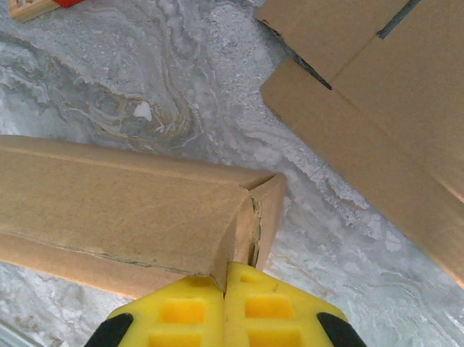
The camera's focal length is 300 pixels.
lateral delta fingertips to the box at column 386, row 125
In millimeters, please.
Something like 130 millimeters to the right.
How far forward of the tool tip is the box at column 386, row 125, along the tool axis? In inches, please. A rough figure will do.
I'd say 6 inches.
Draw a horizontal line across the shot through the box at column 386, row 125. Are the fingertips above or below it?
In the shot, the fingertips are below the box at column 386, row 125.
